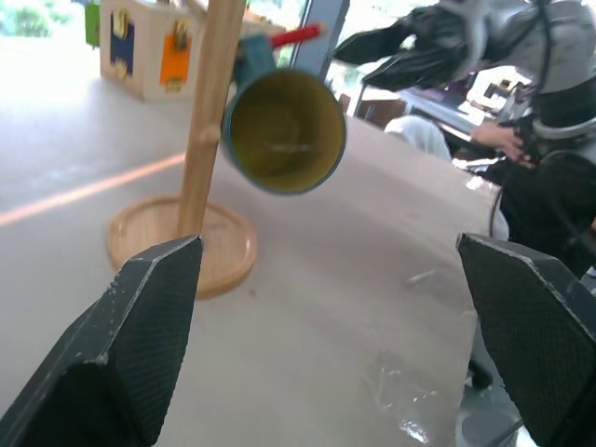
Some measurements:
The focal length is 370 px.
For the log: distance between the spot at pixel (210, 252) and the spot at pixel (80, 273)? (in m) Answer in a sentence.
The spot at pixel (210, 252) and the spot at pixel (80, 273) are 0.098m apart.
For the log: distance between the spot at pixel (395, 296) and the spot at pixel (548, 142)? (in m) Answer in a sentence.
The spot at pixel (395, 296) and the spot at pixel (548, 142) are 0.240m apart.
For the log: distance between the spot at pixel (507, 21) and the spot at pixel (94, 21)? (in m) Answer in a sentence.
The spot at pixel (507, 21) and the spot at pixel (94, 21) are 0.626m apart.
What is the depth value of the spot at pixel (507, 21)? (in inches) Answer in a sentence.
From the lens, the spot at pixel (507, 21) is about 12.9in away.
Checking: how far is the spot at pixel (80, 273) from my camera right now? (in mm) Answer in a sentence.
Seen from the camera, the spot at pixel (80, 273) lies at a depth of 269mm.
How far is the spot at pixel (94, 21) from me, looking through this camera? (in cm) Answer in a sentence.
Measured from the camera, the spot at pixel (94, 21) is 61.6cm away.
